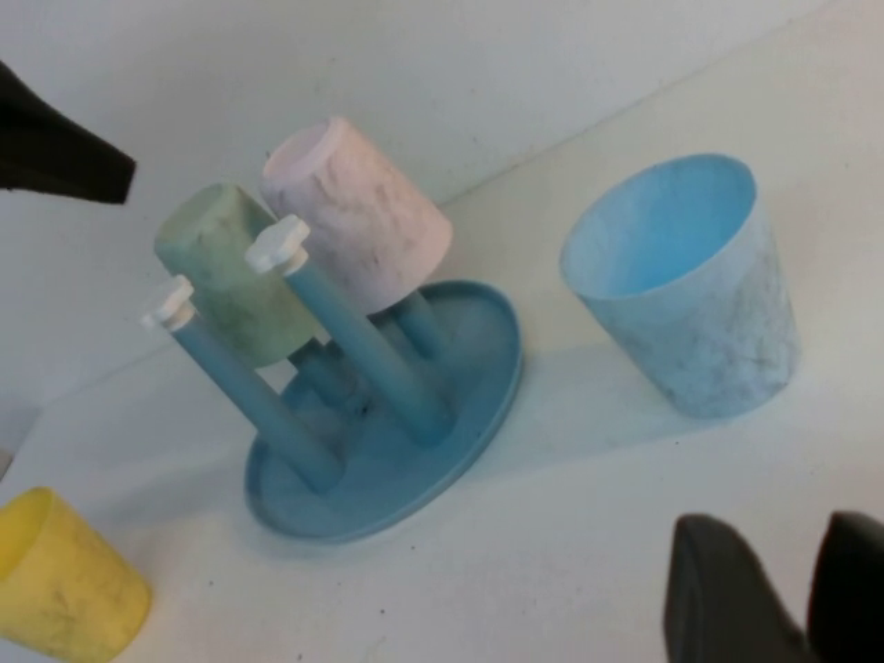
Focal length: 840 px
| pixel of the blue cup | (x=685, y=285) |
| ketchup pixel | ketchup not visible |
